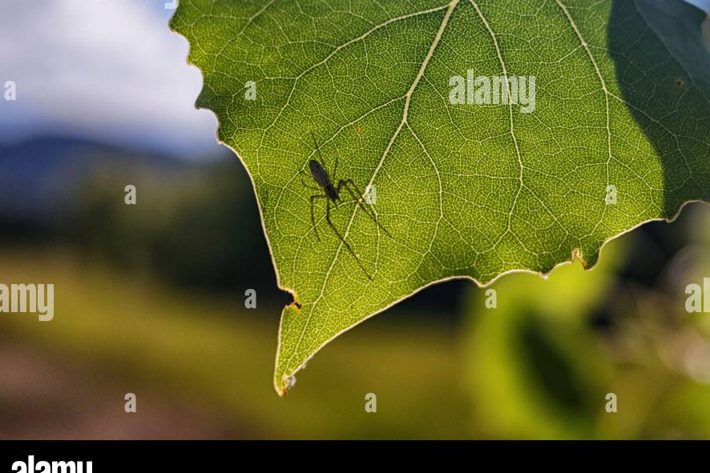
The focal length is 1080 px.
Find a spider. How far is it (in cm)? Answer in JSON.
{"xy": [335, 198], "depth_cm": 12.2}
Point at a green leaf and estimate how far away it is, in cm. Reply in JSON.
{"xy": [407, 70], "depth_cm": 13.1}
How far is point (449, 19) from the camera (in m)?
0.135
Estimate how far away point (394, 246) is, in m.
0.124
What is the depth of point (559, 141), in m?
0.133
